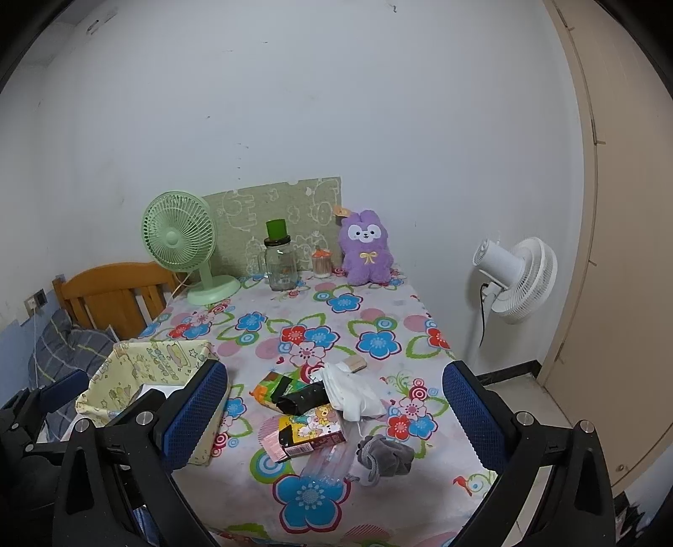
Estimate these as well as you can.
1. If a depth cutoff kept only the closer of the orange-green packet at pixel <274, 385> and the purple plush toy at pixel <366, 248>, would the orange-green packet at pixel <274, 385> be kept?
yes
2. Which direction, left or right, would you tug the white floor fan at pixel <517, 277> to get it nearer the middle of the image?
left
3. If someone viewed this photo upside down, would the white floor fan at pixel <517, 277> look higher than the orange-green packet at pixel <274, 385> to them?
no
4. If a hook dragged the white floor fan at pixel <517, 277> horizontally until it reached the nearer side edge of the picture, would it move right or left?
right
